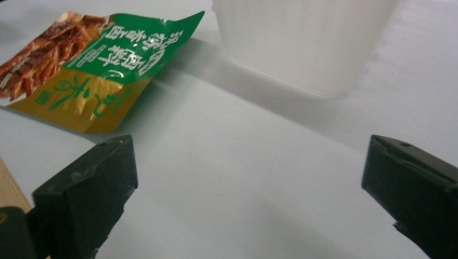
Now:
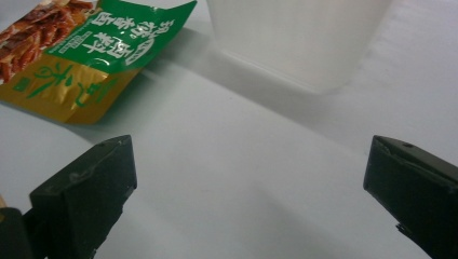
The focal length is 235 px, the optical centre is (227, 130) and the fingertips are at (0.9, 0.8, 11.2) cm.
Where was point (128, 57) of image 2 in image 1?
[141, 68]
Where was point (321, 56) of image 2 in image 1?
[328, 62]
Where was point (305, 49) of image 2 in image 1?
[312, 56]
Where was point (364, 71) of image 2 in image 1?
[371, 75]
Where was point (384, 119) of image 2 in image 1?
[391, 121]
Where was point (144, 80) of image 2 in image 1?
[156, 90]
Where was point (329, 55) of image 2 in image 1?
[337, 61]
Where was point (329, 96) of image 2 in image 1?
[337, 100]
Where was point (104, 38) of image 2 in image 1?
[118, 51]
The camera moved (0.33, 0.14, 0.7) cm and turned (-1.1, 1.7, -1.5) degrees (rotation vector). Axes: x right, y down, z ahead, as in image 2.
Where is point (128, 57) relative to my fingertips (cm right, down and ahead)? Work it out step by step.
Same point in image 1: (141, 68)
Lens distortion: small
With the camera's turn undone = (141, 68) rotated by (1.1, -1.7, 1.5) degrees = (134, 60)
Disparity in x = 134 - 128 = 6 px, too small to triangulate
Estimated depth: about 21.7 cm
Right of the camera: about -9.3 cm
Down from the camera: about -6.7 cm
Offset = (right, down, depth) - fingertips = (-9.3, -6.7, 21.7) - (0.9, 0.8, 11.2) = (-10.2, -7.5, 10.5) cm
Would closing now pinch that exact spot? no
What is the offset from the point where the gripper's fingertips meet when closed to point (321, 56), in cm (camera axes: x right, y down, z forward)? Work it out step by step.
Same point in image 1: (328, 62)
Lens distortion: small
With the camera's turn undone = (328, 62) rotated by (1.1, -1.7, 1.5) degrees = (322, 61)
Disparity in y = 61 - 56 = 5 px, too small to triangulate
Estimated depth: about 16.6 cm
Right of the camera = (x - centre x) * depth / focal length = (321 - 227) * 16.6 / 235 = 6.6 cm
Down from the camera = (y - centre y) * depth / focal length = (56 - 130) * 16.6 / 235 = -5.2 cm
Offset = (right, down, depth) - fingertips = (6.6, -5.2, 16.6) - (0.9, 0.8, 11.2) = (5.7, -6.0, 5.4) cm
Would closing now pinch that exact spot? no
